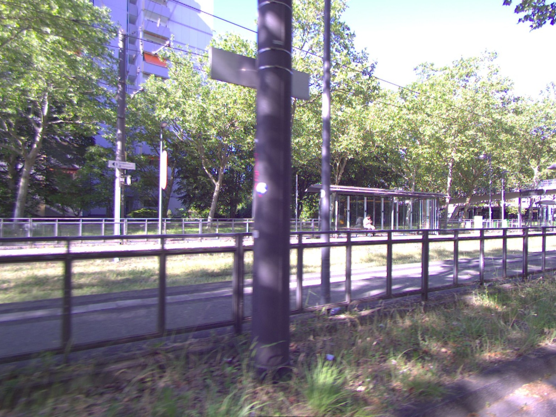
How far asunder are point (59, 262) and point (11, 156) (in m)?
26.4

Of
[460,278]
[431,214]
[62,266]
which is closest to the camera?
[460,278]

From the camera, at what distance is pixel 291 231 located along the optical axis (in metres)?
3.51

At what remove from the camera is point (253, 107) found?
2702 millimetres

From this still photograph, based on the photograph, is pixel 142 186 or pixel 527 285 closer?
pixel 527 285

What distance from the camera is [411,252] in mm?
12010

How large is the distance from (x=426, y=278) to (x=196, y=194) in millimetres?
32931

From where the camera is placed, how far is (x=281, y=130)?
9.13ft

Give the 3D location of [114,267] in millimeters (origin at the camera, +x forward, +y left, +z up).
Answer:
(8174, 3867, -1346)

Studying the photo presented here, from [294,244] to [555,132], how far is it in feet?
109

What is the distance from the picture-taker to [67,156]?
33.9m

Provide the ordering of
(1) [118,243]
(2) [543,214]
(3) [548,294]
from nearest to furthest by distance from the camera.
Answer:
(3) [548,294] < (1) [118,243] < (2) [543,214]

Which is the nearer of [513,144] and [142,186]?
[513,144]

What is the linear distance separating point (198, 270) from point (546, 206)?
34113 millimetres

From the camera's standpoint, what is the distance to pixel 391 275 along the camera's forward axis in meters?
6.16

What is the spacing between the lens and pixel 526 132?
1086 inches

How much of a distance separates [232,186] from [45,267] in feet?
92.6

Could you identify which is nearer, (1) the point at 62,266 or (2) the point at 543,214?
(1) the point at 62,266

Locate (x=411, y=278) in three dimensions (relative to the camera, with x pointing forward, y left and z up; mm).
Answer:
(6039, -2386, -1201)

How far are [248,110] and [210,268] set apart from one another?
20.6 feet

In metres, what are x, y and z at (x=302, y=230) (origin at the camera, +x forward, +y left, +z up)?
(3.75, -0.27, -0.23)

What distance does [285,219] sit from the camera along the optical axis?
2.74 m

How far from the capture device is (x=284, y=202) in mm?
2788
